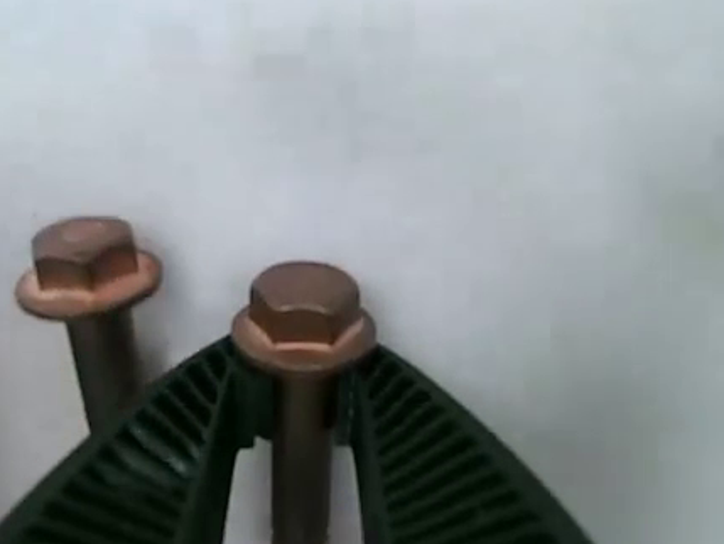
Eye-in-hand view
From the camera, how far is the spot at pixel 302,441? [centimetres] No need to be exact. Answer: 12 centimetres.
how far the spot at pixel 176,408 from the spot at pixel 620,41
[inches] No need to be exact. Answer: About 3 inches, straight-line.
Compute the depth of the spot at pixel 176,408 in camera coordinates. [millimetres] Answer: 109 millimetres.
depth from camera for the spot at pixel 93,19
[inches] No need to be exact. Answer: The spot at pixel 93,19 sits about 4 inches away.
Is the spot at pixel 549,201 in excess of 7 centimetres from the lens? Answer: yes
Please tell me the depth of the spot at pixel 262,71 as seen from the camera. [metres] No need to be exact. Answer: Estimated at 0.12 metres.
